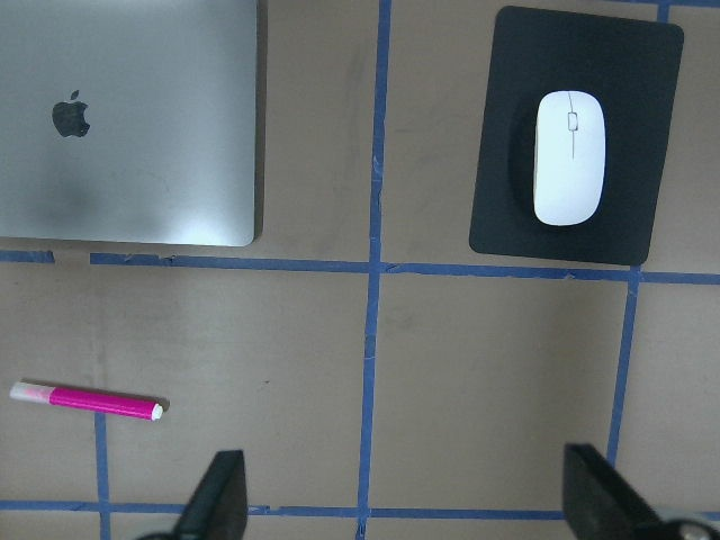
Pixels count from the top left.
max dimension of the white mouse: 11.2 centimetres.
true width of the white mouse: 5.8 centimetres.
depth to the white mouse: 42.9 centimetres.
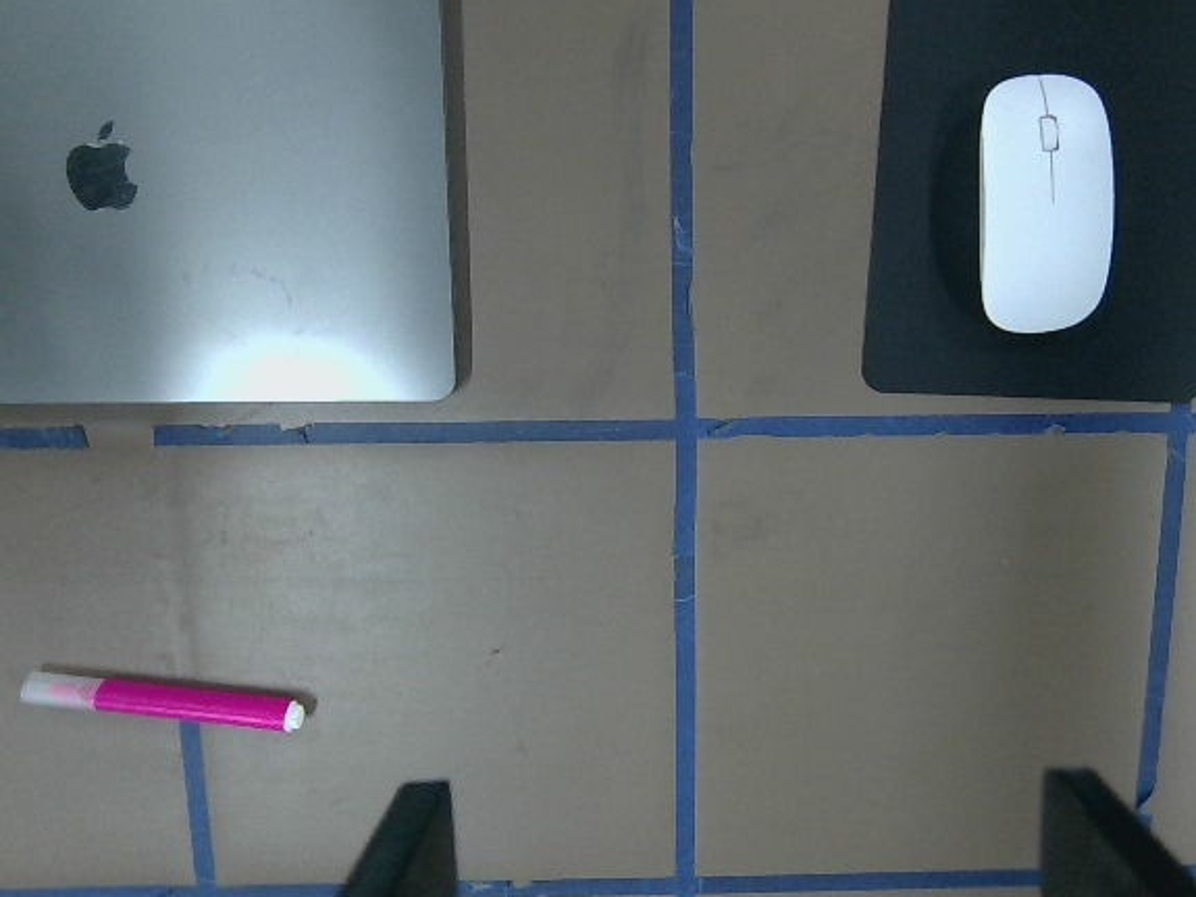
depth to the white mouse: 41.5 centimetres.
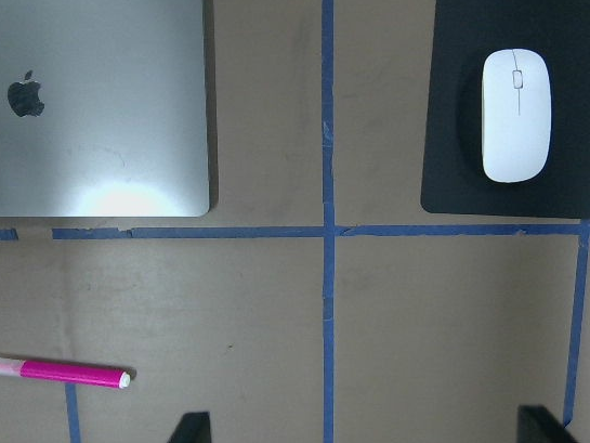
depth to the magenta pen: 46.5 centimetres.
